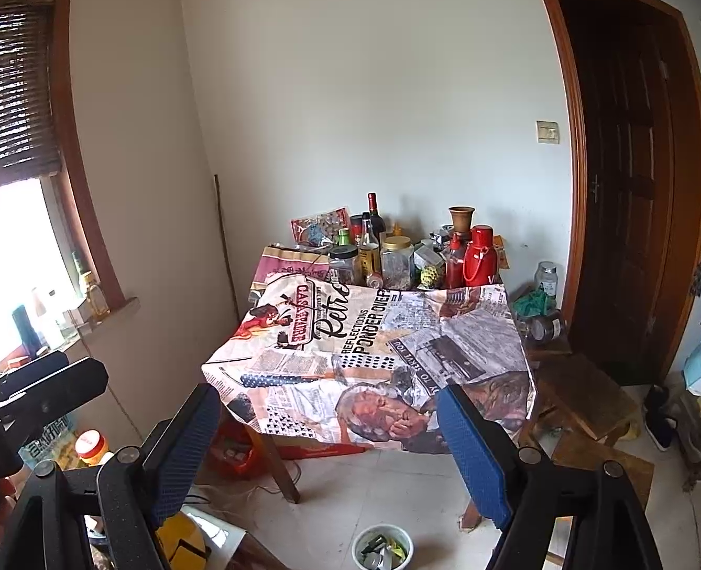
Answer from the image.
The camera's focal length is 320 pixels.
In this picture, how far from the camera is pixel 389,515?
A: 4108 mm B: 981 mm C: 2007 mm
B: 981 mm
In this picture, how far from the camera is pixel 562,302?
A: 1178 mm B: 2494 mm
A: 1178 mm
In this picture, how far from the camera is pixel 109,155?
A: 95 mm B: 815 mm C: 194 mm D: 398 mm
B: 815 mm
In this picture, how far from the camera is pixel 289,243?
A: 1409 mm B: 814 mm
A: 1409 mm
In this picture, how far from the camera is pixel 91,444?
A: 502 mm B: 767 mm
A: 502 mm
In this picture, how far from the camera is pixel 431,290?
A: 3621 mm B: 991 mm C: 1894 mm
B: 991 mm
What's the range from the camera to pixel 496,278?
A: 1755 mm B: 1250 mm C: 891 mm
C: 891 mm
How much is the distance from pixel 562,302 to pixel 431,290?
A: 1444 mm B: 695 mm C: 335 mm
B: 695 mm
